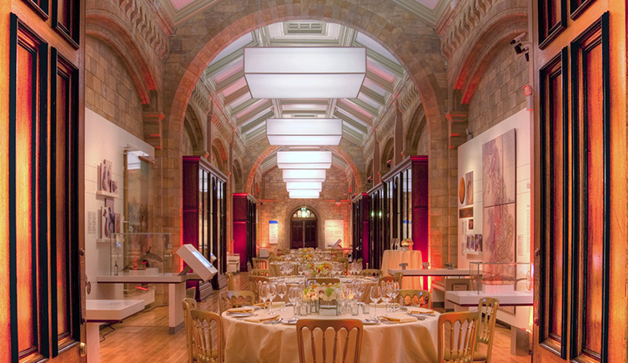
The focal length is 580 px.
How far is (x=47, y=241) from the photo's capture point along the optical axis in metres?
2.62

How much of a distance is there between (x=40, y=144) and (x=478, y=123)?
31.7ft

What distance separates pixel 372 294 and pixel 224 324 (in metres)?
1.41

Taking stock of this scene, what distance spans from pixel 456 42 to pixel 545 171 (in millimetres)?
8983

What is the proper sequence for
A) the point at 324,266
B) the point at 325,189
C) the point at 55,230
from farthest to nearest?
the point at 325,189 → the point at 324,266 → the point at 55,230

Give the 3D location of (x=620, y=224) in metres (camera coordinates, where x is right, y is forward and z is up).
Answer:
(1.16, 2.20, -0.16)

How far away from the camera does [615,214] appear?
2.23 meters

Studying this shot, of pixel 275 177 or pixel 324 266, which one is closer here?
pixel 324 266

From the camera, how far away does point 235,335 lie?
4.85 metres

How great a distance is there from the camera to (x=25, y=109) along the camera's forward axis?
8.07 feet

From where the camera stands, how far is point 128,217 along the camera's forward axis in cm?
1029

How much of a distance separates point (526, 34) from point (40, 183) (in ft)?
24.3

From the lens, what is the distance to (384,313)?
5.22 m

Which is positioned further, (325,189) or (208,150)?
(325,189)

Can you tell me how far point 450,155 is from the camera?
39.7 ft

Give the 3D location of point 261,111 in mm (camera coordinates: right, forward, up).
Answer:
(-2030, 22500, 2706)

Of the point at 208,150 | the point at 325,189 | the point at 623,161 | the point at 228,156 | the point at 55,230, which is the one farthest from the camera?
the point at 325,189

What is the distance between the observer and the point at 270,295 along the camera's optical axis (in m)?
5.30

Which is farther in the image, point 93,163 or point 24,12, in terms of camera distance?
point 93,163

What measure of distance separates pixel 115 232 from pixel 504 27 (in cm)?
710

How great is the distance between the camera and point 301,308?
5141 millimetres

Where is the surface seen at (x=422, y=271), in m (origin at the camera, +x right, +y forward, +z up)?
(1.84, 9.88, -1.53)

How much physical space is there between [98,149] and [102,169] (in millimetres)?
350
